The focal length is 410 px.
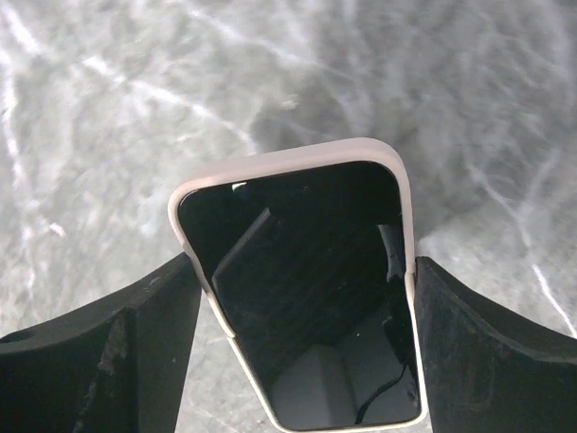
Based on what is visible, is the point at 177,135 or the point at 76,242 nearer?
the point at 177,135

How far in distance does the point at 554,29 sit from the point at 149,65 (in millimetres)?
140

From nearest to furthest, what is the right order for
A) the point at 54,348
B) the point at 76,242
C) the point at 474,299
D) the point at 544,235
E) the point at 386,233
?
1. the point at 54,348
2. the point at 474,299
3. the point at 386,233
4. the point at 544,235
5. the point at 76,242

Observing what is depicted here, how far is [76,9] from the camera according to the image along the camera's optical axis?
15.8 cm

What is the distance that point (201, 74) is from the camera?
15.6cm

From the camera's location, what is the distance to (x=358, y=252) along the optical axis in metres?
0.13

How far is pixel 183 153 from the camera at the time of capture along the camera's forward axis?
174 millimetres

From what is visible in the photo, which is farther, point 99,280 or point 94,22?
point 99,280

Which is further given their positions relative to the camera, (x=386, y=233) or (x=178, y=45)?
(x=178, y=45)

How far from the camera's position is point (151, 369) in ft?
0.34

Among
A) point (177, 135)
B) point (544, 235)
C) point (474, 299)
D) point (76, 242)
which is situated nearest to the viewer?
point (474, 299)

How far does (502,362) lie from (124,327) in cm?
7.6

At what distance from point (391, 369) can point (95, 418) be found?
0.332 ft

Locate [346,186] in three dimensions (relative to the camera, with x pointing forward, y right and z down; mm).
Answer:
(118, 17, -9)

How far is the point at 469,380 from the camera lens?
85 mm

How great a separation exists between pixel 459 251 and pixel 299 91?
8.8 cm

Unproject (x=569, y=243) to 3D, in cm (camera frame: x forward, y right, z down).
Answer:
(14.4, 10.5, 1.0)

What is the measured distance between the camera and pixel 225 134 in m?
0.16

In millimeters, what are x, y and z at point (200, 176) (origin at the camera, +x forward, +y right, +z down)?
(126, -26, -12)

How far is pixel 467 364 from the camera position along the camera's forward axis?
0.286ft

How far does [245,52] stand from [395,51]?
5.3 centimetres

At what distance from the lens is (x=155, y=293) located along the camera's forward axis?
108 mm

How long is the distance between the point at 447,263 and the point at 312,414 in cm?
8.1
